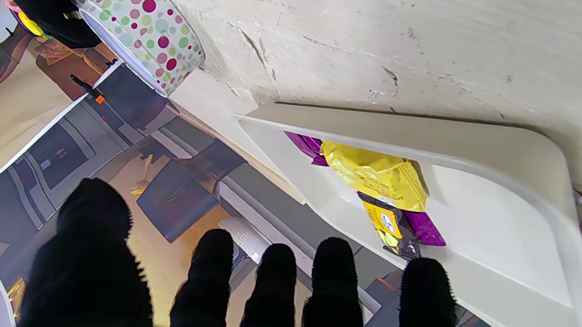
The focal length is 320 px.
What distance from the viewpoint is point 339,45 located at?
204mm

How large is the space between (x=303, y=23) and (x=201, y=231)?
516 mm

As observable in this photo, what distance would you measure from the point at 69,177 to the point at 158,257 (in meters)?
0.440

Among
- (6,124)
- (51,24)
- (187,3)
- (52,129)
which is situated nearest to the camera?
(187,3)

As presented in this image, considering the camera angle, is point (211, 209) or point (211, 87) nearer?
point (211, 87)

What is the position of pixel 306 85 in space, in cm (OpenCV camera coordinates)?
(1.1, -6.4, 27.3)

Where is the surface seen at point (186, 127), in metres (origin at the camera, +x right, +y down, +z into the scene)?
(-0.276, -0.096, 0.810)

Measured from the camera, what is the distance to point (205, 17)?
304 millimetres

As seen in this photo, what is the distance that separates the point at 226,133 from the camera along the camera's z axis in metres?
0.714

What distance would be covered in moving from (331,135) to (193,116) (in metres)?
0.693

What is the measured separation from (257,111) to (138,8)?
0.535 feet

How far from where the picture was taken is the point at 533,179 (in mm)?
132

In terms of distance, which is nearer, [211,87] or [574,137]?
[574,137]

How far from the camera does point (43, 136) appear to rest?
98.0cm

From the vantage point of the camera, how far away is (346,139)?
0.199 metres

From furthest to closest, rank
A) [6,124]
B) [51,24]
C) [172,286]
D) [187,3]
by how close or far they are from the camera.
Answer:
[6,124] → [172,286] → [51,24] → [187,3]

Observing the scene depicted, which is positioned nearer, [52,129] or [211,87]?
[211,87]

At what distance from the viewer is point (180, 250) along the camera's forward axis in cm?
62.1

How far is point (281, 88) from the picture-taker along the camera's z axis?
0.315 meters

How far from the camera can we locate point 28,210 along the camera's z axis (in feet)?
2.652

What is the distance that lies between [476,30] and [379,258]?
1.478 ft

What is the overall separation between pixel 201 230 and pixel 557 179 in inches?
23.15

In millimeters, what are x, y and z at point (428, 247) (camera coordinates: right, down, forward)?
(138, 86, 336)
